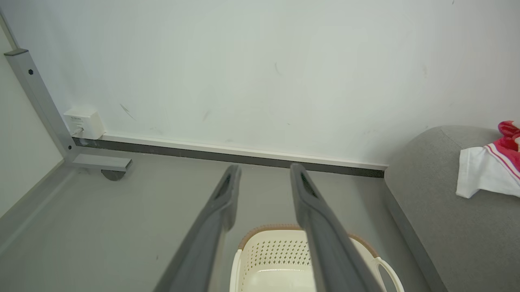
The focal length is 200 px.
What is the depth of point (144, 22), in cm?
50.6
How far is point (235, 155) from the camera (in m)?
0.77
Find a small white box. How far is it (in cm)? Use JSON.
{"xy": [82, 118], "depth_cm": 63.0}
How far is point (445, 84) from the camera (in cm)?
58.8
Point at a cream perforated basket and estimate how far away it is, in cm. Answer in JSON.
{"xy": [271, 269], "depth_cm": 49.4}
